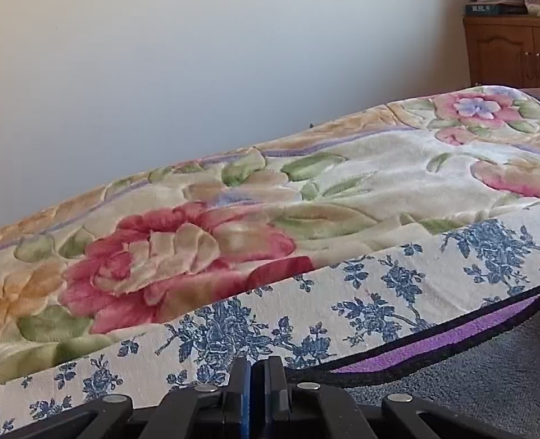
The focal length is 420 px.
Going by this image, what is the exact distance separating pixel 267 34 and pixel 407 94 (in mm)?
601

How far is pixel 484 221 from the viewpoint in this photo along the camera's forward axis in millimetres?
335

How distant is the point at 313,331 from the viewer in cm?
26.7

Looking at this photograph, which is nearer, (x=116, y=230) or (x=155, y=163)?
(x=116, y=230)

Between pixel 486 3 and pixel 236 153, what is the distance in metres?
1.364

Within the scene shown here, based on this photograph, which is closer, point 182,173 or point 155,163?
point 182,173

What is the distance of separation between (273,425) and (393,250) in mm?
253

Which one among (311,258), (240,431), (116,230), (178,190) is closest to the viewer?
(240,431)

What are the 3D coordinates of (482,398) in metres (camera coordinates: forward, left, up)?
(0.174, -0.107, -0.085)

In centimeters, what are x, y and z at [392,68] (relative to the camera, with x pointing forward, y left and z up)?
(151.3, -47.3, 59.6)

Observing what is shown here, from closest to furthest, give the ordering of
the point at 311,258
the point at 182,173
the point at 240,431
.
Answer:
1. the point at 240,431
2. the point at 311,258
3. the point at 182,173

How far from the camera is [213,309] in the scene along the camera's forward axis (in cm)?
30.1

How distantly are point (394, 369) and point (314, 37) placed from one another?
1.414 metres

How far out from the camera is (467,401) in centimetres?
17.5

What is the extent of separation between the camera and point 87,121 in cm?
131.3

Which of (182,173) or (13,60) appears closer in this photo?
(182,173)

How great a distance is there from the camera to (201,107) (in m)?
1.403

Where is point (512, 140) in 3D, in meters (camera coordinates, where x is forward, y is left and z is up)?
(0.613, -0.406, 0.144)

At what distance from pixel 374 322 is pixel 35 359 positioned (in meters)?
0.268

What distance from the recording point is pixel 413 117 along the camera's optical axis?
2.378 feet

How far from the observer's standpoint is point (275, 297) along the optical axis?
30.3cm

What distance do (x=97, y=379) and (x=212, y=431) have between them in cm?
21.0

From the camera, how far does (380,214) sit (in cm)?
44.7
